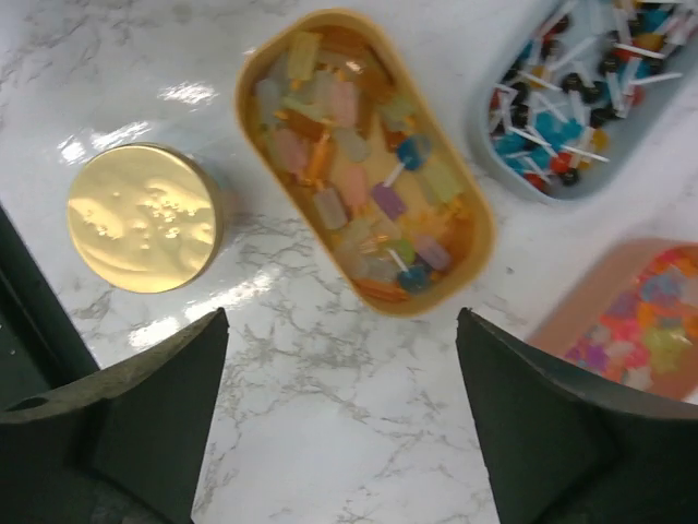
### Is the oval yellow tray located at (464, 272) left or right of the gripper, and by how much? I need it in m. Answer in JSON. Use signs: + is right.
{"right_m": 0.081}

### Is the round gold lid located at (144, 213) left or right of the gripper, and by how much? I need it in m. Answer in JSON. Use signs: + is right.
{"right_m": -0.107}

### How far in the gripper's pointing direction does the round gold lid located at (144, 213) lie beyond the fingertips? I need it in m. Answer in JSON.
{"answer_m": 0.090}

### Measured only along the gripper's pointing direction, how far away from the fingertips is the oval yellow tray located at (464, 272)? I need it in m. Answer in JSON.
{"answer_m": 0.099}

